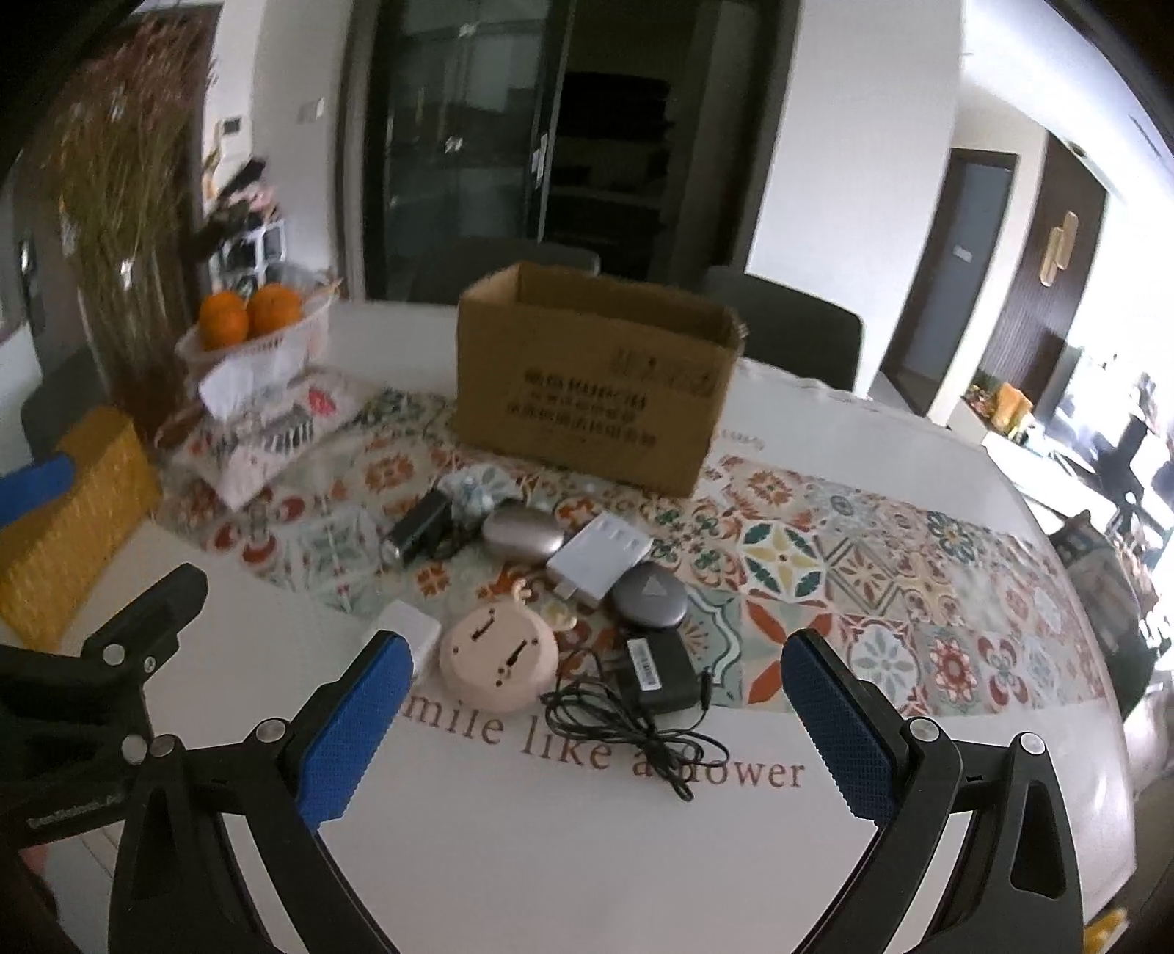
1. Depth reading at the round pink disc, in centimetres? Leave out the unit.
24.5
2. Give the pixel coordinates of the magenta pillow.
Not in view.
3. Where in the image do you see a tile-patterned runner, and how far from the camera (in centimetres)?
(881, 566), 38.7 cm
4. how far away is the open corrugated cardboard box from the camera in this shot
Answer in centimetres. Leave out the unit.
35.3
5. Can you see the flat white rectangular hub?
Yes.
